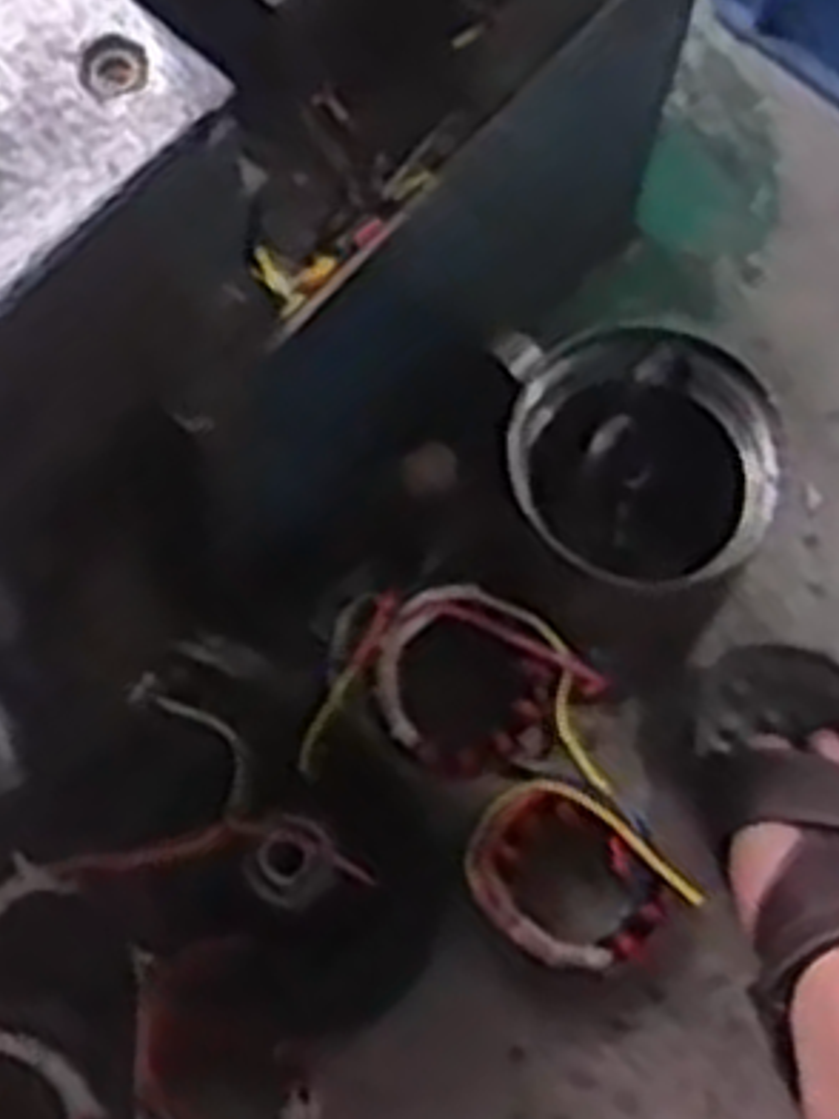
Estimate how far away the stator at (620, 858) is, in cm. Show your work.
Edge pixels: (491, 800), (643, 952)
Actual size ≈ 10.0 cm
Apparent size = √((643 − 491)² + (952 − 800)²) = 215 px
Focal length ≈ 1980 px
Depth = focal length × actual size / apparent size = 1980 × 10.0 / 215 = 92.1 cm
